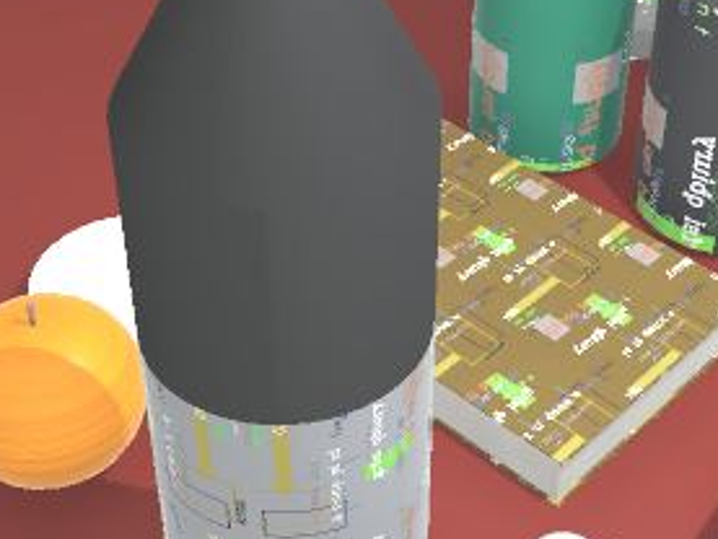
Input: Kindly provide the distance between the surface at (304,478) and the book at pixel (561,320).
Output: 0.226 m.
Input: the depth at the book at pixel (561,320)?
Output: 0.644 m.
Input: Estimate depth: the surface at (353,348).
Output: 0.416 m.
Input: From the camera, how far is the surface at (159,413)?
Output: 0.455 m.
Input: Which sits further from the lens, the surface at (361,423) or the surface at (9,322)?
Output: The surface at (9,322).
